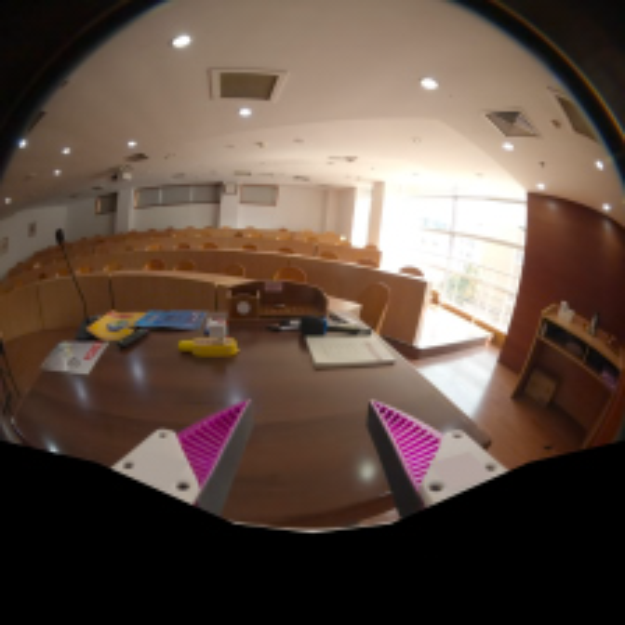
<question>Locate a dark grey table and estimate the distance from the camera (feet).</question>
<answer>not in frame</answer>
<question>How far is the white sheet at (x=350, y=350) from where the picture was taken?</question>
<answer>2.5 feet</answer>
